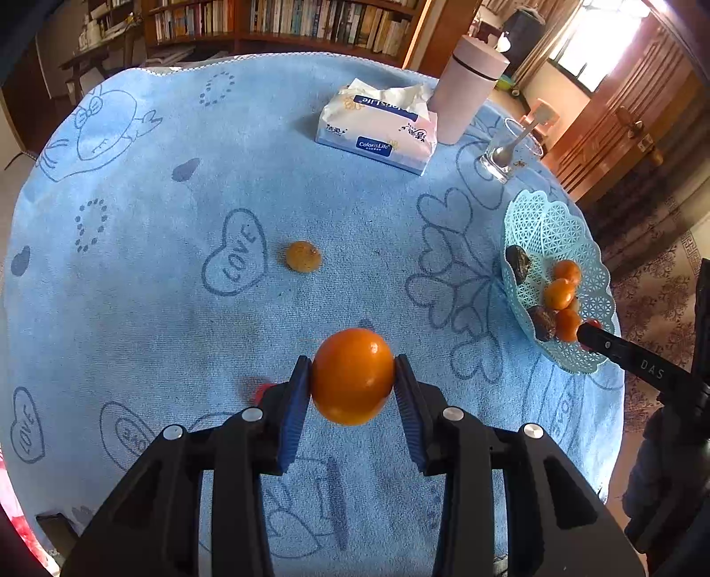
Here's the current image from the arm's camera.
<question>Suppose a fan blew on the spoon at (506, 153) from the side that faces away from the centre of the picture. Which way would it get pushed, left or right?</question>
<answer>left</answer>
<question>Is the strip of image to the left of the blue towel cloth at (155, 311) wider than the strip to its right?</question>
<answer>no</answer>
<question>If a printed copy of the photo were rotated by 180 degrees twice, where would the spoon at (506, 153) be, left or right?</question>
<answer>right</answer>
